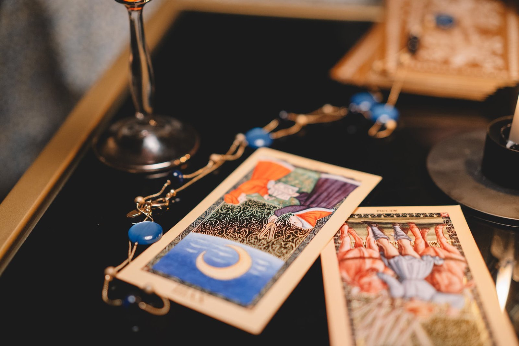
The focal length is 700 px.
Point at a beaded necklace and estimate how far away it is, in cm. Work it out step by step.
Position in the image: (216, 161)
Opposite edges: (106, 269), (367, 92)
Apparent size = √((367 - 106)² + (269 - 92)²) = 315 px
Actual size ≈ 19.2 cm
Depth = focal length × actual size / apparent size = 700 × 19.2 / 315 = 42.7 cm
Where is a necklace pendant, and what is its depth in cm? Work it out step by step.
Position in the image: (145, 232)
Opposite edges: (128, 235), (162, 230)
Apparent size = √((162 - 128)² + (235 - 230)²) = 34 px
Actual size ≈ 1.7 cm
Depth = focal length × actual size / apparent size = 700 × 1.7 / 34 = 35.0 cm
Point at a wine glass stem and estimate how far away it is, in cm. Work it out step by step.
Position in the image: (140, 67)
Opposite edges: (135, 8), (145, 120)
Apparent size = √((145 - 135)² + (120 - 8)²) = 112 px
Actual size ≈ 6.4 cm
Depth = focal length × actual size / apparent size = 700 × 6.4 / 112 = 40.0 cm
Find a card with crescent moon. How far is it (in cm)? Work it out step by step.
Position in the image: (252, 237)
Opposite edges: (163, 295), (366, 173)
Apparent size = √((366 - 163)² + (295 - 173)²) = 237 px
Actual size ≈ 11.9 cm
Depth = focal length × actual size / apparent size = 700 × 11.9 / 237 = 35.1 cm
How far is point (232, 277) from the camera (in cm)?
32.8
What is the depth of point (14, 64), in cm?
42.4
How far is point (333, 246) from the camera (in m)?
0.35
